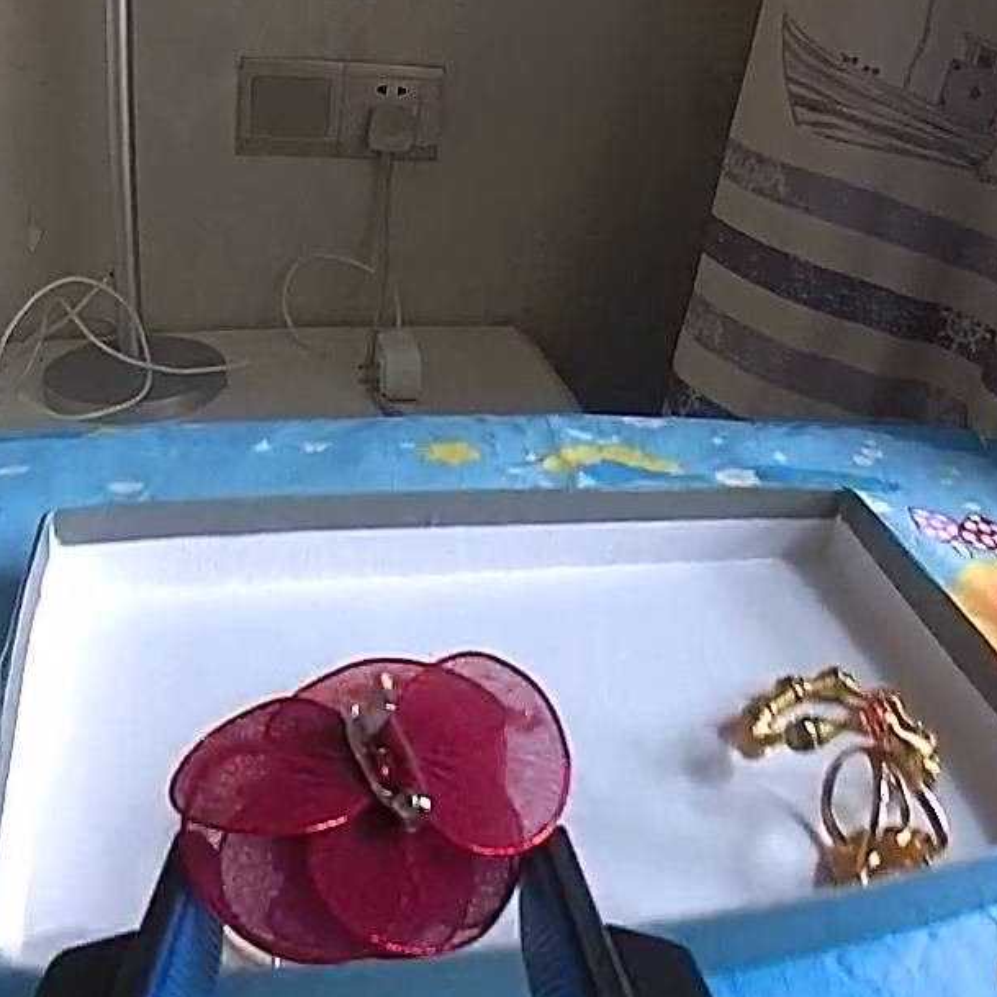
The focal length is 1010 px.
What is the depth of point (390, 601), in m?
0.326
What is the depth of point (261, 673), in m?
0.295
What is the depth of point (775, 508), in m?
0.349
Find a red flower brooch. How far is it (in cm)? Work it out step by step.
Pixel: (372, 811)
Edges: (184, 824), (566, 795)
Apparent size = √((566 - 184)² + (824 - 795)²) = 383 px
Physical size ≈ 4.3 cm
Distance from the camera = focal length · physical size / apparent size = 1010 · 4.3 / 383 = 11.3 cm
